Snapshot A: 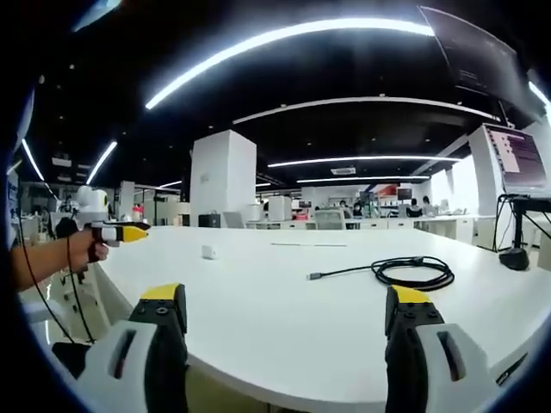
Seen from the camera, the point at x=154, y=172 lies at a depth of 5.05 m.
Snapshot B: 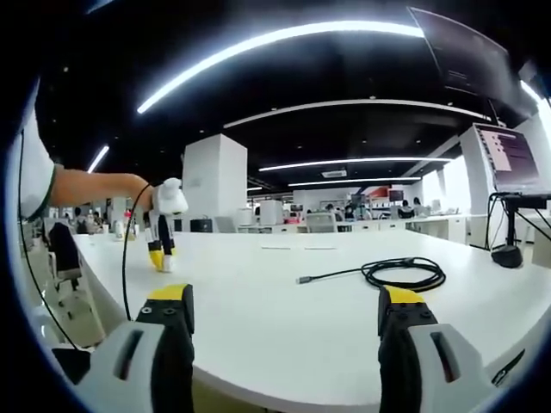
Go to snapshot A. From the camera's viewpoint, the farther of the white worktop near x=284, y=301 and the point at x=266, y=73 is the point at x=266, y=73.
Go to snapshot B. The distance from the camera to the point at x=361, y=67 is 1.78 m.
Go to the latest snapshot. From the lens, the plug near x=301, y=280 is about 0.31 m away.
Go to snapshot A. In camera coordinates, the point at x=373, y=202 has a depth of 5.73 m.
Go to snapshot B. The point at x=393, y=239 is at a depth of 0.68 m.
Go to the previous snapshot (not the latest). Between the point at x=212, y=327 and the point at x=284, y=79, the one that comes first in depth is the point at x=212, y=327.
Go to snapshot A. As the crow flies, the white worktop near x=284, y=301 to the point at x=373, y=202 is 6.28 m.
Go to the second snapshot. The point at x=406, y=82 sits 1.81 m from the camera.
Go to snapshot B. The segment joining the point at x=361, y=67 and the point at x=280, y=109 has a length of 1.52 m.
